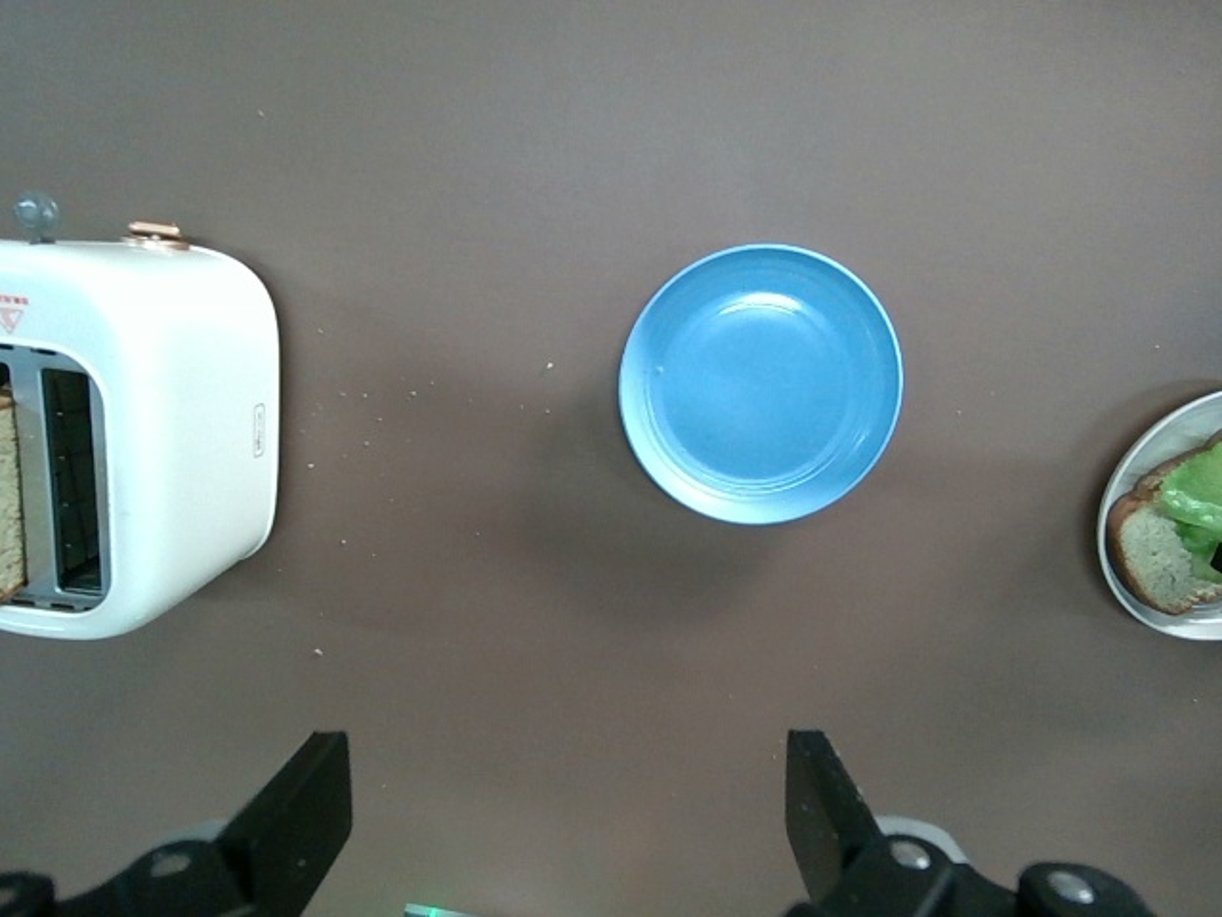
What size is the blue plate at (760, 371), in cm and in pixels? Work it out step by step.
Real size ≈ 19.7 cm
Edges: (619, 383), (902, 383)
Size in the image = 902 − 619 = 283 px
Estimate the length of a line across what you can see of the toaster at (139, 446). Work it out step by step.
Real size ≈ 25.7 cm
Edges: (139, 224), (139, 625)
Size in the image = 625 − 224 = 401 px
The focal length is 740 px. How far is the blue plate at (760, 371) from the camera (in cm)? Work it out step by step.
Depth = focal length × real size / size in the image = 740 × 19.7 / 283 = 51.5 cm
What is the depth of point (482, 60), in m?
0.492
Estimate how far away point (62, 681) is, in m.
0.618
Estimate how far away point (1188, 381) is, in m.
0.538
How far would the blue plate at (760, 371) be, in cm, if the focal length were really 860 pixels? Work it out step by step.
Depth = focal length × real size / size in the image = 860 × 19.7 / 283 = 59.9 cm
